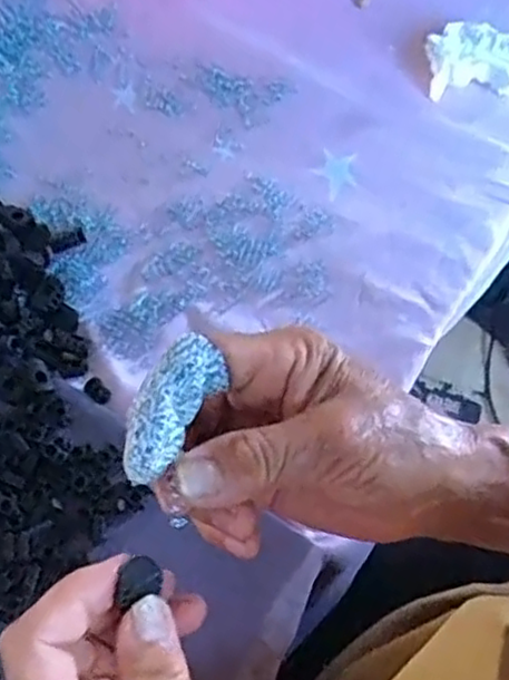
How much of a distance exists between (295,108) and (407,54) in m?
0.097

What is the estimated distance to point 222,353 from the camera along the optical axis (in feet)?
0.847

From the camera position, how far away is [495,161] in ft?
1.704

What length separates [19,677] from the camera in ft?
0.688

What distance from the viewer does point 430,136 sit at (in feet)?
1.736

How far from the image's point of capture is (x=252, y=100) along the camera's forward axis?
53.8 cm

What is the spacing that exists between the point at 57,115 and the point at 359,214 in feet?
0.687

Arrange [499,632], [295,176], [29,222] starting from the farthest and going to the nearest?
1. [295,176]
2. [29,222]
3. [499,632]

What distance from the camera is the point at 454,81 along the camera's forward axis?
1.790 ft

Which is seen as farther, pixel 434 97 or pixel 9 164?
pixel 434 97

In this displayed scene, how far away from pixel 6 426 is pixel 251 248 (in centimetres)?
18.3

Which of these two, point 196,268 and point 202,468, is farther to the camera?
point 196,268

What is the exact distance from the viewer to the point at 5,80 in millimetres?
527

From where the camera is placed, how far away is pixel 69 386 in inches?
16.53

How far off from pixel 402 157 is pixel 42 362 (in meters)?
0.265

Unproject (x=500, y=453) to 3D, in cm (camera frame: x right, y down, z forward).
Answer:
(8.9, 4.1, 28.1)

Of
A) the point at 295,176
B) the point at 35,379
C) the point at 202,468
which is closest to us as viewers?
the point at 202,468

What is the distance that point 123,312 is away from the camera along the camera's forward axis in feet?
1.474

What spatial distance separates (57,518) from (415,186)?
0.303 metres

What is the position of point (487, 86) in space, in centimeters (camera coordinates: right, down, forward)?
(15.5, -16.8, 55.0)

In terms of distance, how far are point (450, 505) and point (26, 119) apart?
0.385 m

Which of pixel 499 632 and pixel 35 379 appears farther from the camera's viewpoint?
pixel 35 379

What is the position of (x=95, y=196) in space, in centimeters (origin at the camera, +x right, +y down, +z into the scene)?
(-10.0, -8.8, 48.7)
